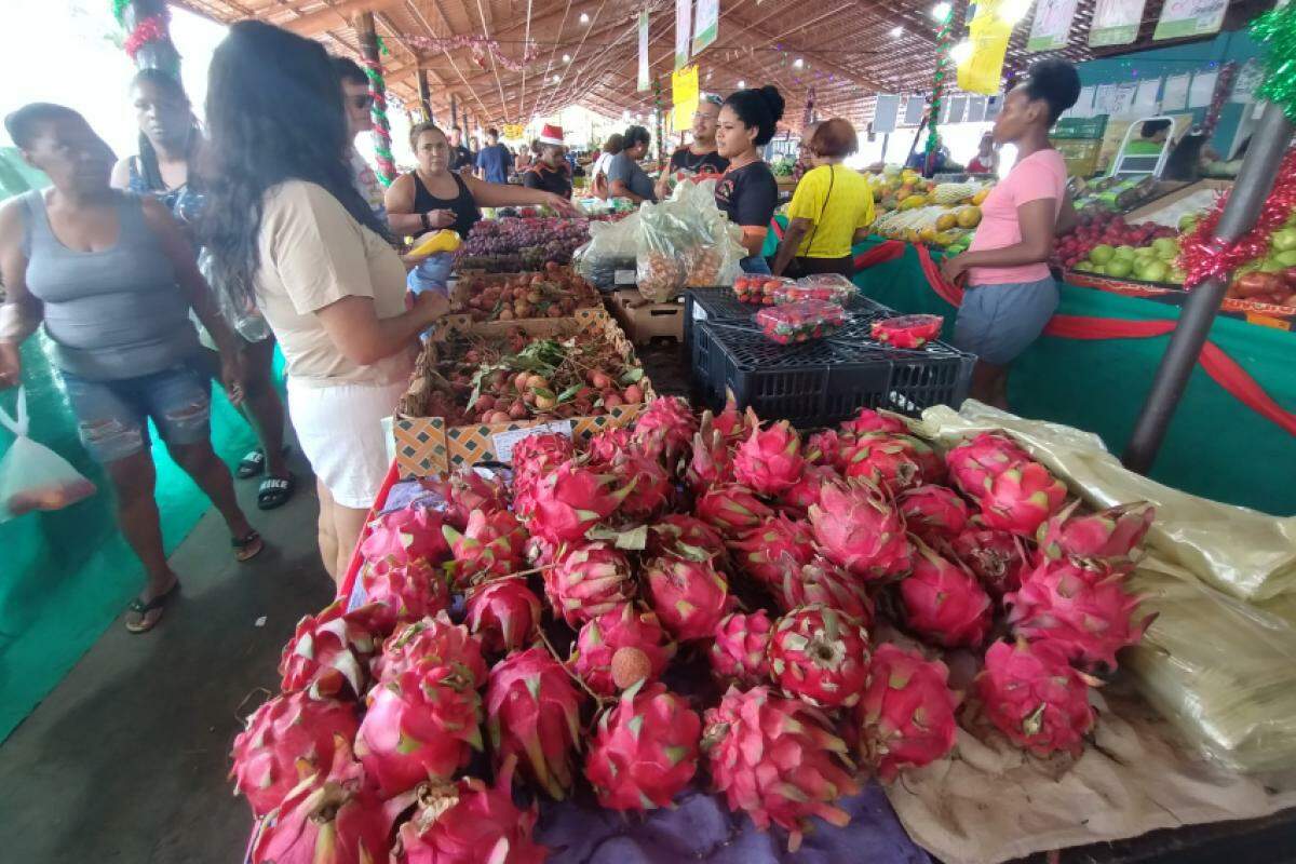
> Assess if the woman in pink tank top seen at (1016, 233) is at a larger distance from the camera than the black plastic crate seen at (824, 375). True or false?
true
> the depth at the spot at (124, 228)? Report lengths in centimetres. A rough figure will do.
approximately 176 cm
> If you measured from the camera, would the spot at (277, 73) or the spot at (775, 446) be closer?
the spot at (775, 446)
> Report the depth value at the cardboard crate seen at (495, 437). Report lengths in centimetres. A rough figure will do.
approximately 119 cm
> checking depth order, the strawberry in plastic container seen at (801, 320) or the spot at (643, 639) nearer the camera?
the spot at (643, 639)
